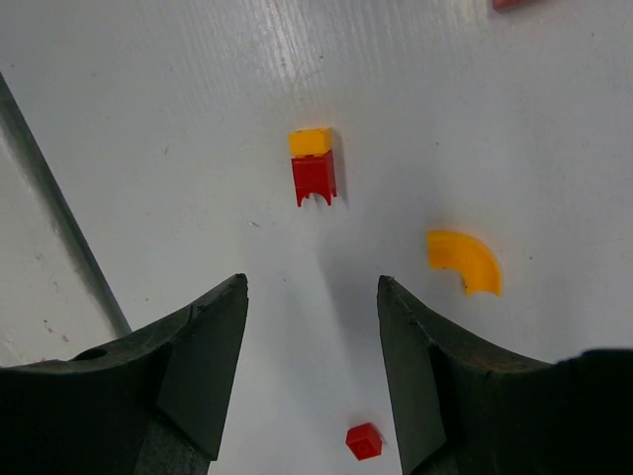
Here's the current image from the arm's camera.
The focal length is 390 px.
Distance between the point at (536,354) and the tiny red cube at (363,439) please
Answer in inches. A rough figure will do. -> 4 in.
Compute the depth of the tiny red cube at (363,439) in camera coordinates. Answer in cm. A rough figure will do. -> 23 cm.
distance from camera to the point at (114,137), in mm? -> 203 mm.
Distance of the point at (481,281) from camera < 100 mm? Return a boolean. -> False
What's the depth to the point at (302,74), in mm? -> 172 mm.
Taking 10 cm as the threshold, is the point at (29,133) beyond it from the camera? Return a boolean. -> True
